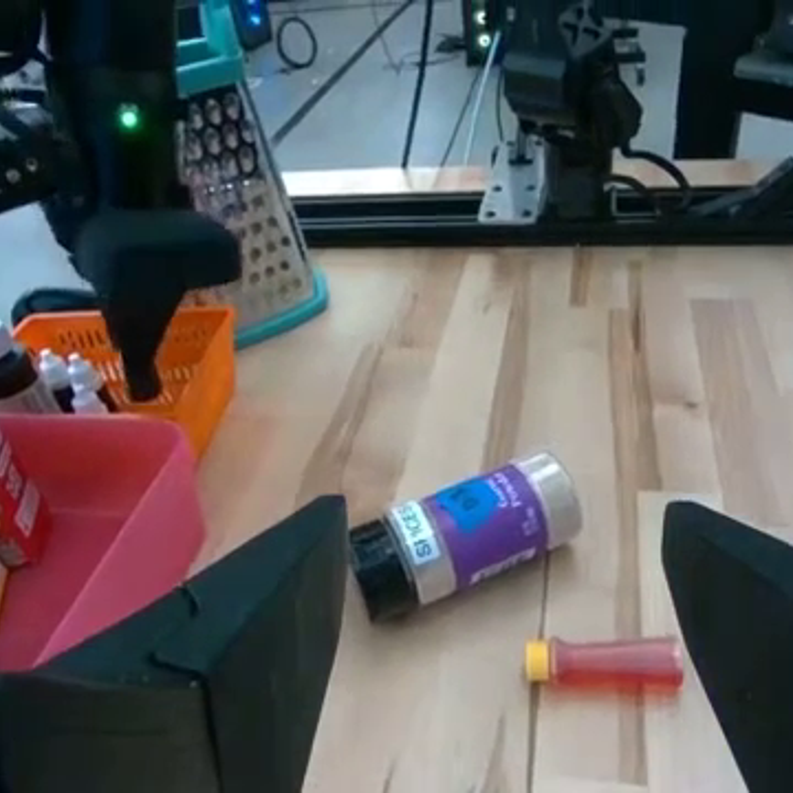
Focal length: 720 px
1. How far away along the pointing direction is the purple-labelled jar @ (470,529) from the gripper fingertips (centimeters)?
18.7 cm
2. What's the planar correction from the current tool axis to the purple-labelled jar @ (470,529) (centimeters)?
0.2 cm to the right, then 10.9 cm down
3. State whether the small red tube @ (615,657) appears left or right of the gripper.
right
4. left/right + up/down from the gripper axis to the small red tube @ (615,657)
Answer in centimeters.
6.2 cm to the right, then 14.7 cm down
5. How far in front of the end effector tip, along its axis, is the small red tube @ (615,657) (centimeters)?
14.8 cm
